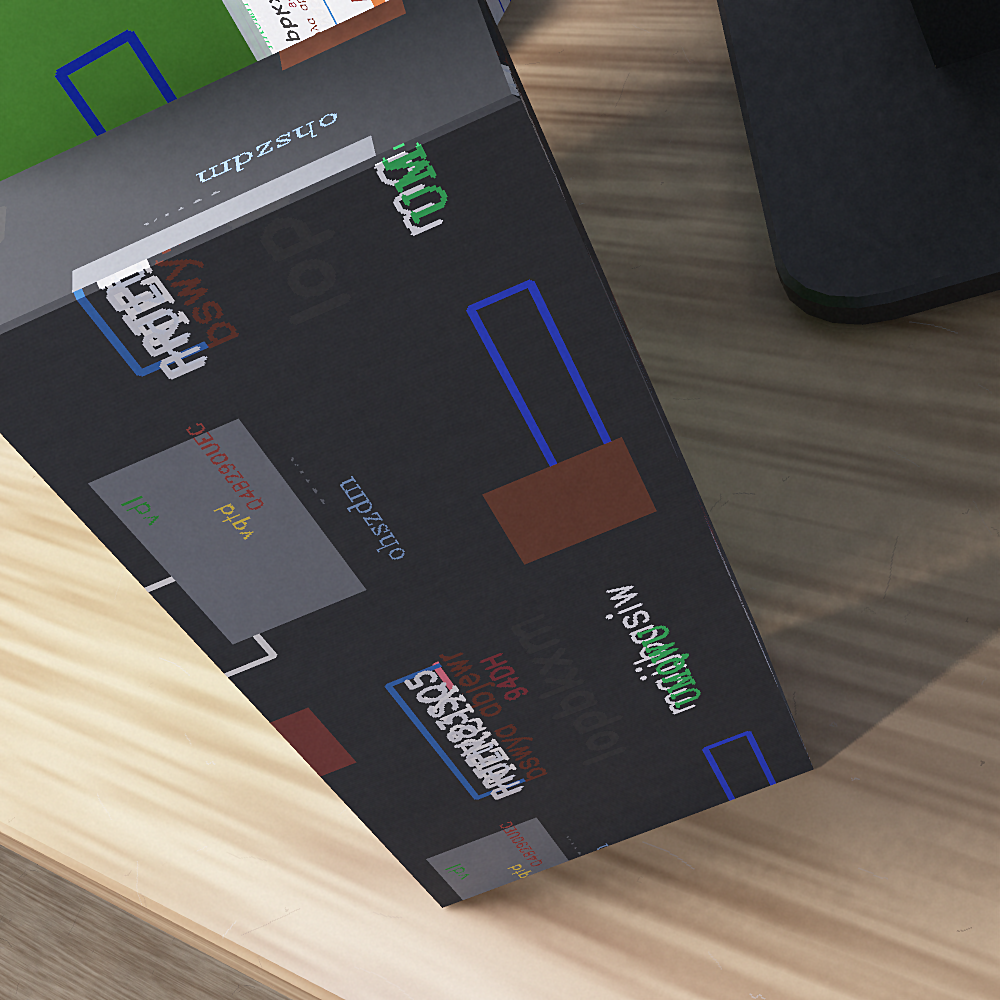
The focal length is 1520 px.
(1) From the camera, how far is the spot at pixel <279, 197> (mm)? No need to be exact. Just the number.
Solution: 194
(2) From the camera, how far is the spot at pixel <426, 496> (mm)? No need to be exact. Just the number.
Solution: 236
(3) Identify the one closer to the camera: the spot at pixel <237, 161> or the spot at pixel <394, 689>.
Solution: spot at pixel <237, 161>
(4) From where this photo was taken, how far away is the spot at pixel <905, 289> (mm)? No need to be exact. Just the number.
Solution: 376
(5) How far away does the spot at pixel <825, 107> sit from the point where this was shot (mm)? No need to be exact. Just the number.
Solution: 429
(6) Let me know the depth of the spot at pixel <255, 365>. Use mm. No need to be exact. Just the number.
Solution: 211
